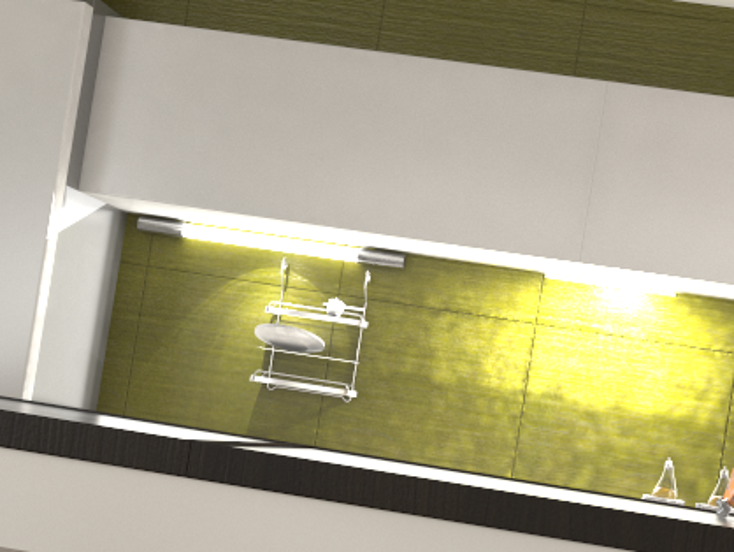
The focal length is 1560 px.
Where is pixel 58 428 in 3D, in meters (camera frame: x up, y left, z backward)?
(-0.22, 0.44, -2.28)

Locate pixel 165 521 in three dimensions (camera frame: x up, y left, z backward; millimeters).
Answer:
(-349, 286, -2232)

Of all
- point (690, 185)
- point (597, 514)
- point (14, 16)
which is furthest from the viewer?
point (14, 16)

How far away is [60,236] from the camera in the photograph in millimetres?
3840

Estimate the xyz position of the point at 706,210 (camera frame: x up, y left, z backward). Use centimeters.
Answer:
(15, -79, -359)

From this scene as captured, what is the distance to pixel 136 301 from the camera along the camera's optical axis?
420 cm

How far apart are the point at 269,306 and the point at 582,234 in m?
0.87

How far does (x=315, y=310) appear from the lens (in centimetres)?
410

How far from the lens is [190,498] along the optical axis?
223 centimetres

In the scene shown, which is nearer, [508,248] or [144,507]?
[144,507]

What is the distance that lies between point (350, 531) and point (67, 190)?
189 centimetres

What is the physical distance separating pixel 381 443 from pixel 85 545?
71.9 inches

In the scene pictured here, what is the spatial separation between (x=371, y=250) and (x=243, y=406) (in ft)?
1.74

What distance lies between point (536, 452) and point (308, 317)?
0.68 metres

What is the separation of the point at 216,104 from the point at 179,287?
561 millimetres

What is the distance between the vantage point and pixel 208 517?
7.28 ft

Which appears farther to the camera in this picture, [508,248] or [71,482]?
[508,248]

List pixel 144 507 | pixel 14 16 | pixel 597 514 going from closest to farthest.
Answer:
1. pixel 597 514
2. pixel 144 507
3. pixel 14 16

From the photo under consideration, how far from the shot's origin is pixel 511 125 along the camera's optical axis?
3.71 meters

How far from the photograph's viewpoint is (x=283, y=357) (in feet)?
13.5

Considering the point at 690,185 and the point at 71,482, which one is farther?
the point at 690,185

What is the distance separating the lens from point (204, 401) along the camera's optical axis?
4.13 m

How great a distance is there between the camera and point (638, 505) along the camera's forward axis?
2496 mm
